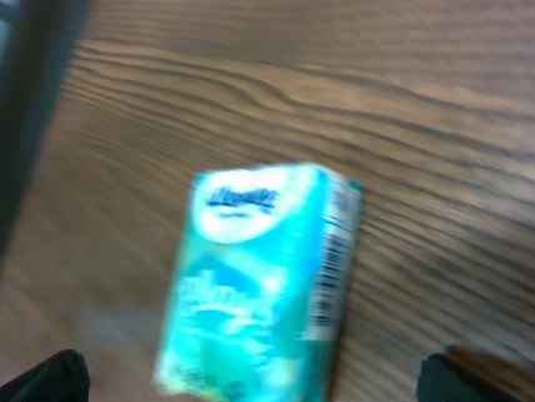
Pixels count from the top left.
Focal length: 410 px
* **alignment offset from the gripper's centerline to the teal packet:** Right 0 millimeters, up 11 millimeters.
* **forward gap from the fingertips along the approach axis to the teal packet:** 22 millimeters.
